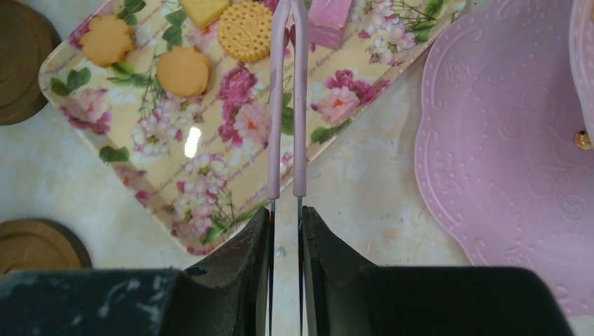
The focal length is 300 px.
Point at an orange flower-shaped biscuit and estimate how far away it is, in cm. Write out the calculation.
Position in the image: (106, 40)
Opposite edges: (94, 63), (122, 19)
Size in the image = √((122 − 94)² + (63 − 19)²) = 52 px
True size ≈ 4.1 cm
Depth = focal length × true size ÷ size in the image = 300 × 4.1 ÷ 52 = 23.7 cm
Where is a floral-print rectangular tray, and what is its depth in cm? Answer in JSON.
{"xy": [210, 175], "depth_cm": 24.1}
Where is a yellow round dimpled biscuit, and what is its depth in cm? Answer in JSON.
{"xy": [245, 30], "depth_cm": 23.3}
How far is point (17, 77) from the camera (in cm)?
25.1
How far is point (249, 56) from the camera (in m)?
0.233
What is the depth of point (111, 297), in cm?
3.1
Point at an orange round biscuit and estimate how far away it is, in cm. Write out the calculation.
Position in the image: (183, 70)
Opposite edges: (156, 70), (211, 72)
Size in the image = √((211 − 156)² + (72 − 70)²) = 55 px
True size ≈ 4.2 cm
Depth = focal length × true size ÷ size in the image = 300 × 4.2 ÷ 55 = 22.9 cm
